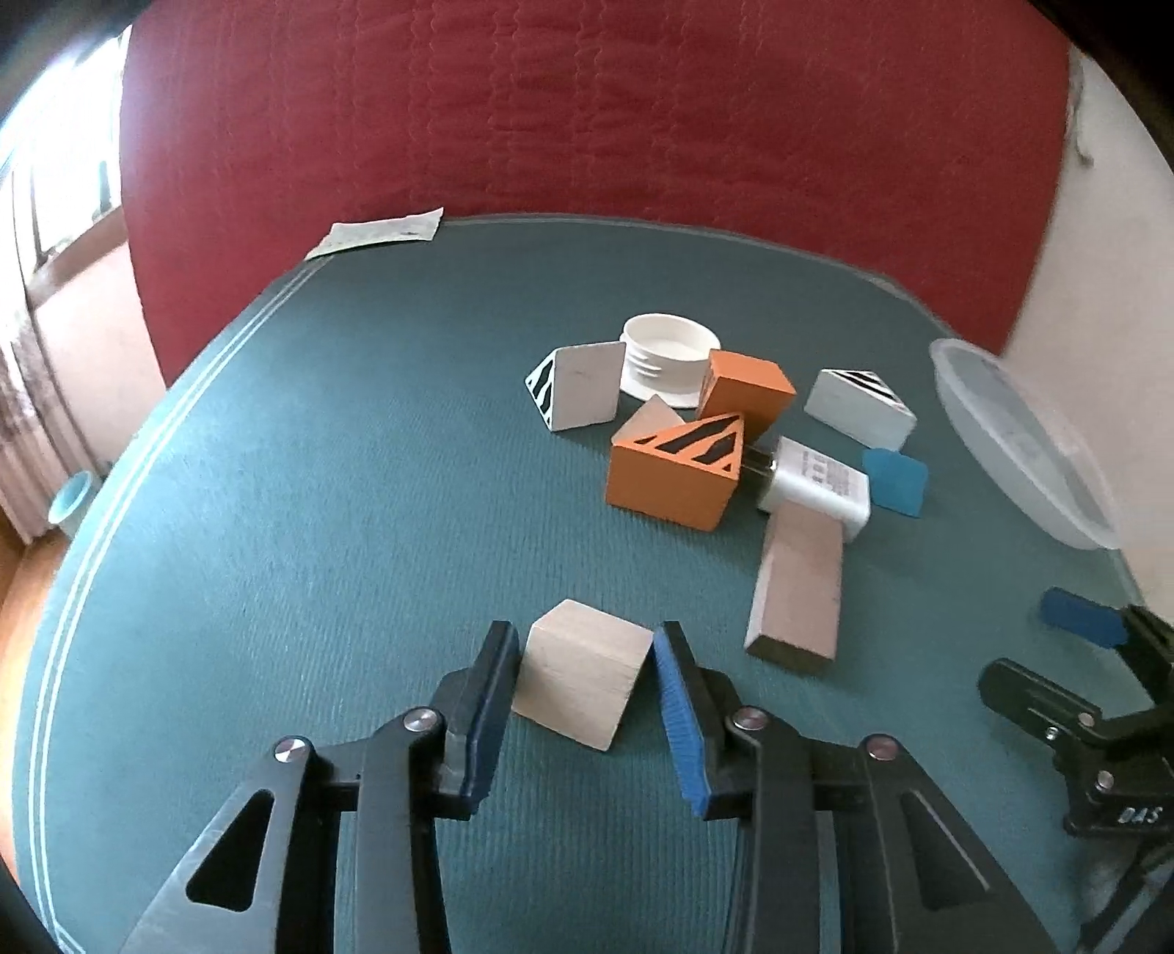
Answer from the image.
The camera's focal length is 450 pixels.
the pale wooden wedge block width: 1.2 inches.
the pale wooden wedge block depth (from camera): 4.3 inches.
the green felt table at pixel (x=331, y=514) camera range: 6.0 inches.
